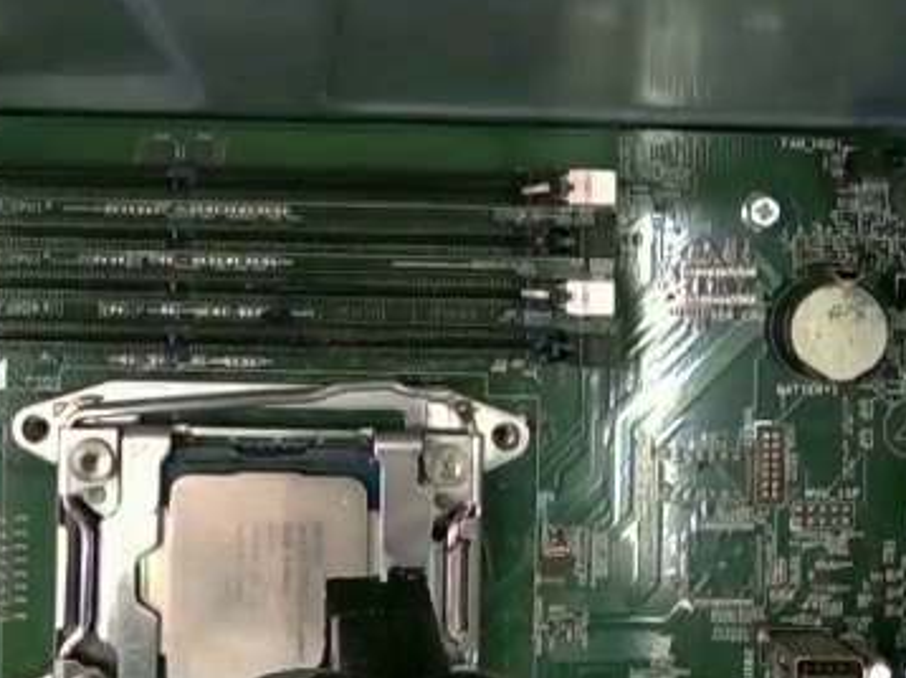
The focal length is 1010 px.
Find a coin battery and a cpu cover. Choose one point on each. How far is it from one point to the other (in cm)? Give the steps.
Coin battery: pixel (838, 327), depth ≈ 19.9 cm
Cpu cover: pixel (84, 552), depth ≈ 19.5 cm
Gap across the image ≈ 15.5 cm
Depth gap = 19.9 - 19.5 = 0.4 cm
Straight-line distance = √(gap across the image² + depth gap²) = √(15.5² + 0.4²) = 15.5 cm
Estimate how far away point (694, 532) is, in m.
0.20
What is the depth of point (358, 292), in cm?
20.1
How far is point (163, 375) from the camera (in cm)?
20.0
